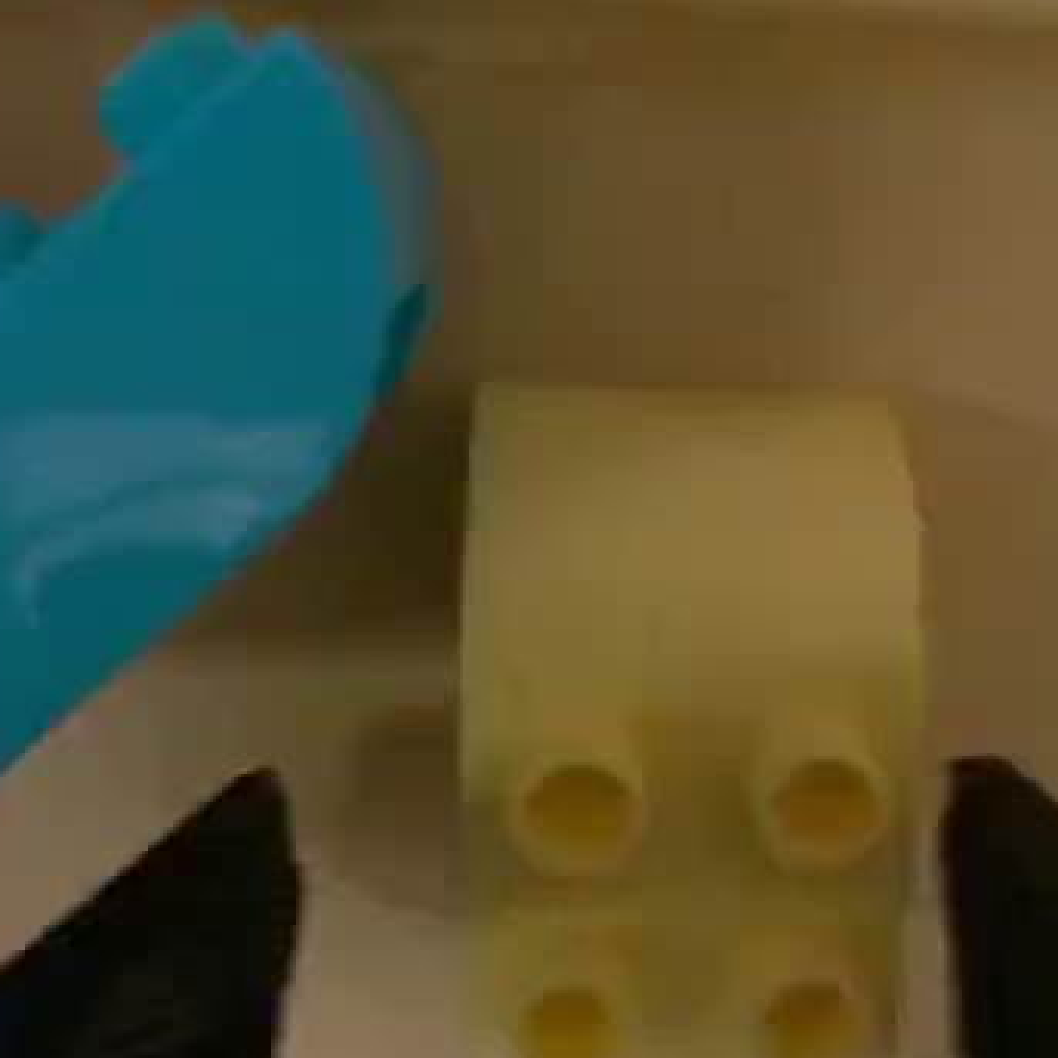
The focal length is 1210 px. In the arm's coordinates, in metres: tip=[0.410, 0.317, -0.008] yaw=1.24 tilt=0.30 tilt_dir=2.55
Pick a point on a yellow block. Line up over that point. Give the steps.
Yellow block: at (692, 572)
Going straight down, the gripper lands at: (624, 831)
Offset right in the picture ≈ 0.004 m
Offset up in the picture ≈ 0.025 m
Picture right, in the arm's axes = (cos(yaw), sin(yaw)) = (cos(1.24), sin(1.24)) = (0.325, 0.946)
Picture up, in the arm's axes = (-sin(yaw), cos(yaw)) = (-0.946, 0.325)
Move = offset right * picture right + offset up * picture up = 0.004 * (0.325, 0.946) + 0.025 * (-0.946, 0.325) = (-0.022, 0.012) m
Goal = tip + move = (0.410, 0.317) + (-0.022, 0.012) = (0.388, 0.329) m
Length of the move = sqrt((-0.022)^2 + 0.012^2) = 0.025 m
Lined up to begin with (within 0.02 m)? 0.025 >= 0.02, so no
